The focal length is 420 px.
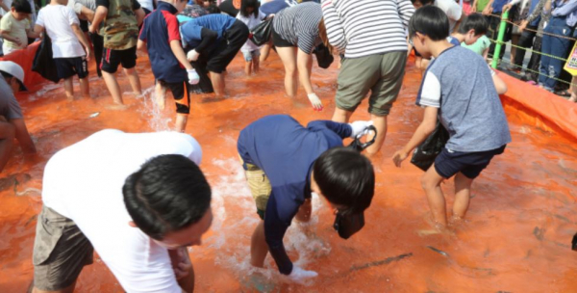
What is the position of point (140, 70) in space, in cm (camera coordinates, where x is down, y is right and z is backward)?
(-127, -249, -711)

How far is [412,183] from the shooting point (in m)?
3.74

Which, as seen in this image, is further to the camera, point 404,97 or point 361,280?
point 404,97

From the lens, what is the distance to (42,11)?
4926 mm

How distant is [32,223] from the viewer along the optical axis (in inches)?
128

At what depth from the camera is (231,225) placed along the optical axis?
326cm

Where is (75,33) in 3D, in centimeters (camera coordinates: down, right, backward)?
(-134, -252, -498)

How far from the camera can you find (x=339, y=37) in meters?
3.55

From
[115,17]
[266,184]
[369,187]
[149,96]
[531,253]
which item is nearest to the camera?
[369,187]

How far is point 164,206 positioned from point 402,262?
2.06 meters

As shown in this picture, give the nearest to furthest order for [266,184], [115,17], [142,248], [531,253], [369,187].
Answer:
[142,248]
[369,187]
[266,184]
[531,253]
[115,17]

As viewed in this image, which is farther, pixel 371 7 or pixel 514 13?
pixel 514 13

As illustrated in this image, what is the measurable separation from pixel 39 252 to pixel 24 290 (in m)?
1.02

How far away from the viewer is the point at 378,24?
3281mm

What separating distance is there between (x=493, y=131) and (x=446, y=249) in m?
0.91

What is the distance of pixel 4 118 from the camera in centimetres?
376

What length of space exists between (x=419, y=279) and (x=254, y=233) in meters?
1.13

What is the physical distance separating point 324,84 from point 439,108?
12.5 feet

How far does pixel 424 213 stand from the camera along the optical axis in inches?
131

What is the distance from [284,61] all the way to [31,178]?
2.90 m

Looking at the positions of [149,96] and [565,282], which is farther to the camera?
[149,96]

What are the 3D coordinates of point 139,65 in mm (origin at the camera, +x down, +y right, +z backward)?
(-1431, -2616, -7418)

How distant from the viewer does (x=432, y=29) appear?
2609 mm
